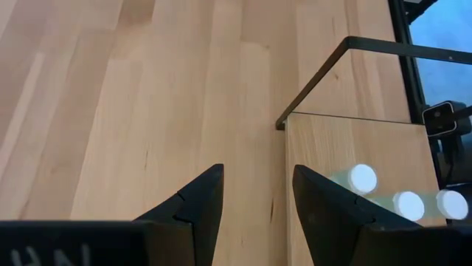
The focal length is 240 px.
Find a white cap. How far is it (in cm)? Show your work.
Position in the image: (453, 206)
Edges: (452, 191), (452, 219)
Apparent size = 219 - 191 = 28 px
Physical size ≈ 2.7 cm
Distance = focal length · physical size / apparent size = 240 · 2.7 / 28 = 23.1 cm
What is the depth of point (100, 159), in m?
0.296
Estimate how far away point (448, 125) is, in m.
0.331
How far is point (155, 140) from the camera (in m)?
0.313
